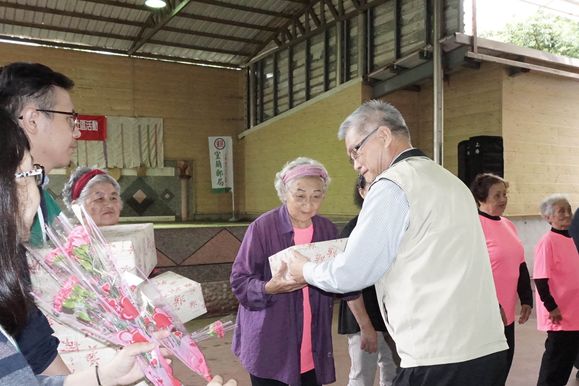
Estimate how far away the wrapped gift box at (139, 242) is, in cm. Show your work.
Edges: (100, 230), (153, 230)
Real size ~ 16.2 cm
Size in pixels = 153 - 100 = 53 px
Focal length ~ 470 px
Depth = focal length * real size / size in pixels = 470 * 16.2 / 53 = 143.7 cm
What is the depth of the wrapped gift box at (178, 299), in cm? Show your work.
Edges: (166, 271), (199, 316)
Real size ~ 14.9 cm
Size in pixels = sqrt((199 - 166)**2 + (316 - 271)**2) = 56 px
Depth = focal length * real size / size in pixels = 470 * 14.9 / 56 = 125.1 cm
